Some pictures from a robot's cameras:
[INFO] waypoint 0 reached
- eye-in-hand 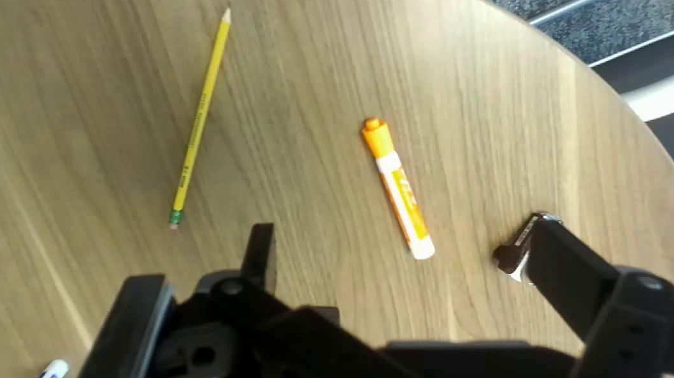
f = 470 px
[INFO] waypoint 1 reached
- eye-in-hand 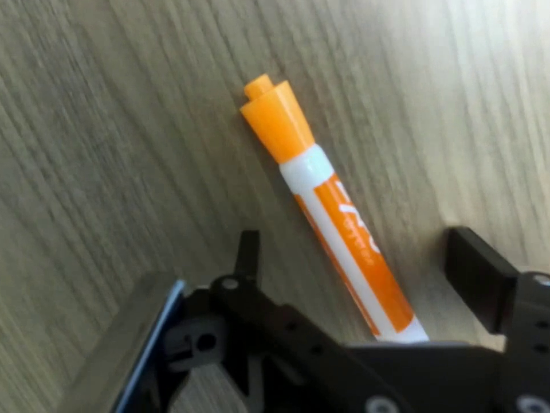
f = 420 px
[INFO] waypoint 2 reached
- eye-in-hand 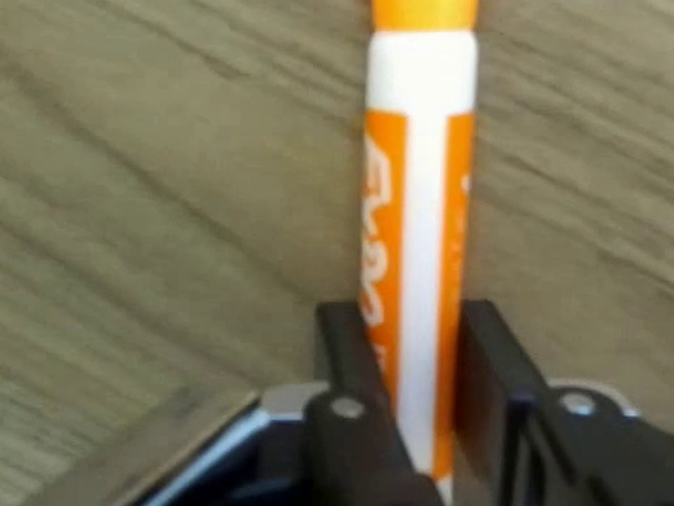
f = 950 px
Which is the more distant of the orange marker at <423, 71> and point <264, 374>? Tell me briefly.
Point <264, 374>, I'd say.
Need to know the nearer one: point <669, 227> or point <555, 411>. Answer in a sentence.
Point <555, 411> is nearer the lens.
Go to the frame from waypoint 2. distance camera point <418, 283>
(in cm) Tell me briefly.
Roughly 15.5 cm.
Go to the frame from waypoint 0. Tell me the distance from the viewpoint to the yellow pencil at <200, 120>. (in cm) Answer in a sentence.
I'd say 36.8 cm.
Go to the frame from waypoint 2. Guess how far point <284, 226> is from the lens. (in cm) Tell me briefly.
Maybe 17.7 cm.
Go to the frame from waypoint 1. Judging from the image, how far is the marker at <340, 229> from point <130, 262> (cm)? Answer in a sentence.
The distance is about 9.2 cm.
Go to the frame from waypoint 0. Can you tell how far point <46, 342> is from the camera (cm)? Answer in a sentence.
It's about 45.7 cm away.
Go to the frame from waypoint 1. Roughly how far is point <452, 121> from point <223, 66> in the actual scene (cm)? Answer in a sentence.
The distance is about 8.6 cm.
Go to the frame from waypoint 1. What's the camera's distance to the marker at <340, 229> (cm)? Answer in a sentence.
The marker at <340, 229> sits about 15.7 cm away.
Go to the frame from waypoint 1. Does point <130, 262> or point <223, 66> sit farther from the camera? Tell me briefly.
Probably point <130, 262>.
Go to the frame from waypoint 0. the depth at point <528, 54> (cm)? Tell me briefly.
Roughly 33.8 cm.
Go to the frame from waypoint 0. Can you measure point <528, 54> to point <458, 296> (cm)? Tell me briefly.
Around 20.7 cm.
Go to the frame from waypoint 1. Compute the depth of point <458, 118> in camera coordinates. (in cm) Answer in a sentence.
Point <458, 118> sits about 15.1 cm away.
